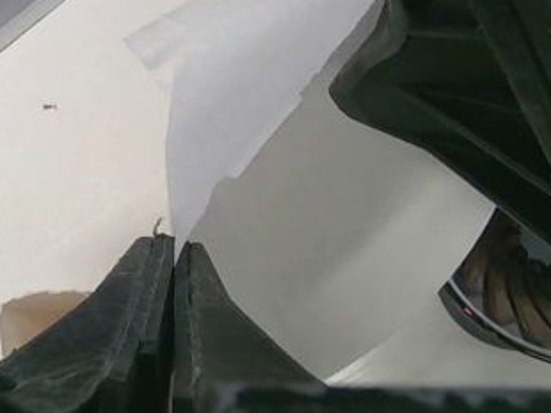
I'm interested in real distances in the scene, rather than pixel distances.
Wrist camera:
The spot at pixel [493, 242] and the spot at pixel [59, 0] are 0.401 m apart.
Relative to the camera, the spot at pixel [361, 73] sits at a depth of 0.150 m.
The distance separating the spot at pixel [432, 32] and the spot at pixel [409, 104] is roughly 0.030 m.
